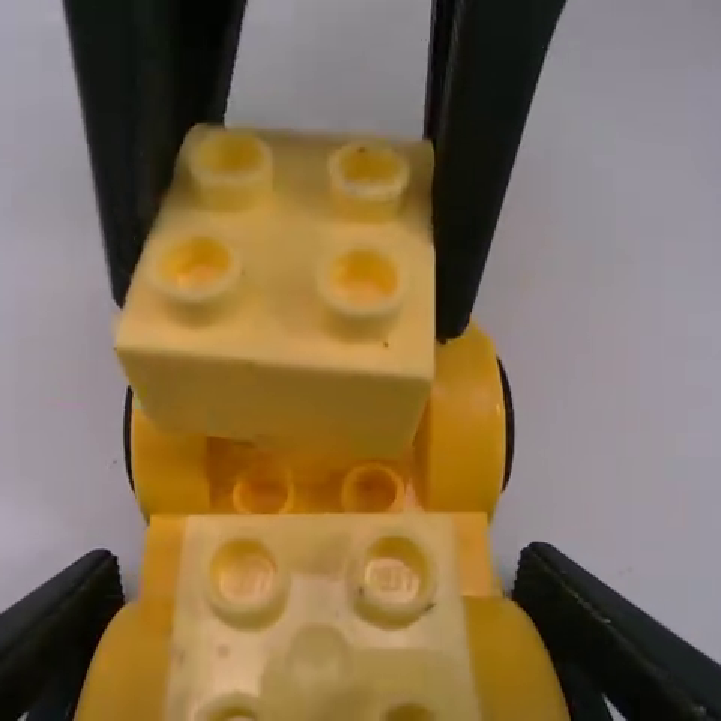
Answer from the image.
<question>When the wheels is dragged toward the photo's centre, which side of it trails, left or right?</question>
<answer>right</answer>
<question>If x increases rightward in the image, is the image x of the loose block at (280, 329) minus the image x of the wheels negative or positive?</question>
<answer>negative</answer>
